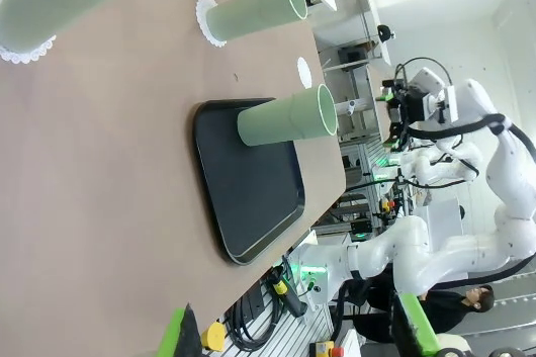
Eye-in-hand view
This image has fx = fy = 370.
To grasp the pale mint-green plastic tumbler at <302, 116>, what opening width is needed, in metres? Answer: 0.068m
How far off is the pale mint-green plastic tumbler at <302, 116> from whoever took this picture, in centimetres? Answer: 56.3cm
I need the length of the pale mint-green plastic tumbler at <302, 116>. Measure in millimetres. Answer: 168mm
